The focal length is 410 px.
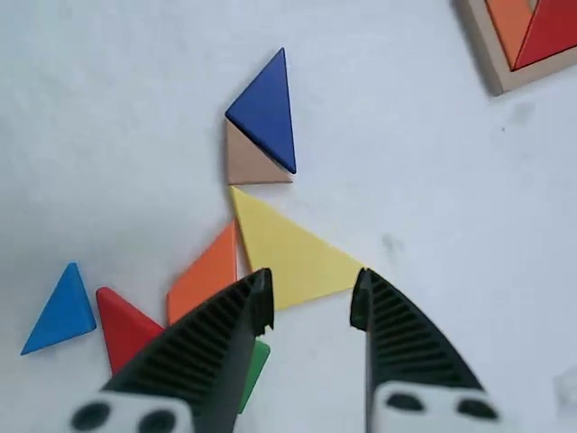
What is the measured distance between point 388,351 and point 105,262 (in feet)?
0.526

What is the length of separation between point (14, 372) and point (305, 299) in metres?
0.147

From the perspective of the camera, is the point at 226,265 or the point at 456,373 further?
the point at 226,265

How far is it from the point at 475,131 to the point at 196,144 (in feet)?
0.486

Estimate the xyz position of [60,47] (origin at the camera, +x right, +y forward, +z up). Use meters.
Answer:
(-0.113, 0.195, 0.081)

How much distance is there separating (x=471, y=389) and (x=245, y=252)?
14.1cm

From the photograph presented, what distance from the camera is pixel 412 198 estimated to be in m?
0.219

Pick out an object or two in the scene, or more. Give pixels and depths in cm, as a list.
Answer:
- yellow triangle (293, 252): 20.4 cm
- dark blue triangle (267, 113): 20.1 cm

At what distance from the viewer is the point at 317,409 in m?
0.221

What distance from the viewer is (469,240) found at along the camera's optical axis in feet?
0.734

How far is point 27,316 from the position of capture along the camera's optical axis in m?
0.198

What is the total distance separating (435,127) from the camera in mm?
218

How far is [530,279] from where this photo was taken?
229 millimetres

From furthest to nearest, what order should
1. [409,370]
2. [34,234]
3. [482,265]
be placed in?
[482,265] > [34,234] > [409,370]

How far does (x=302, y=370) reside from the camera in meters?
0.218

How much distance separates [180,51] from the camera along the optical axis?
0.201 meters

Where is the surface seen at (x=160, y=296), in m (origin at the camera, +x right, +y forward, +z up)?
(-0.069, 0.206, -0.040)

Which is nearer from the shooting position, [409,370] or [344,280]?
[409,370]
